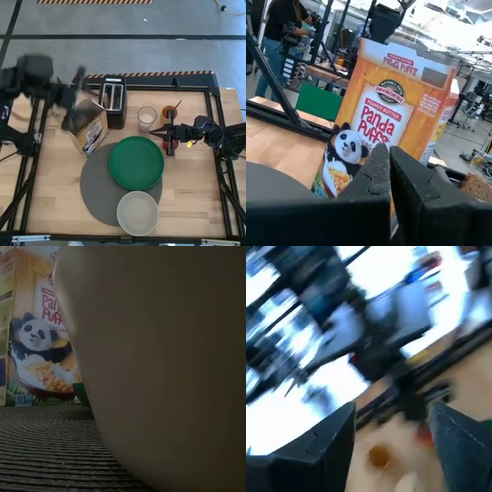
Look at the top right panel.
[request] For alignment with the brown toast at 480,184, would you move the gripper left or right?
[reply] Right, judging by the image.
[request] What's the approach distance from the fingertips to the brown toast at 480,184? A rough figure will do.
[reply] About 17cm along the axis.
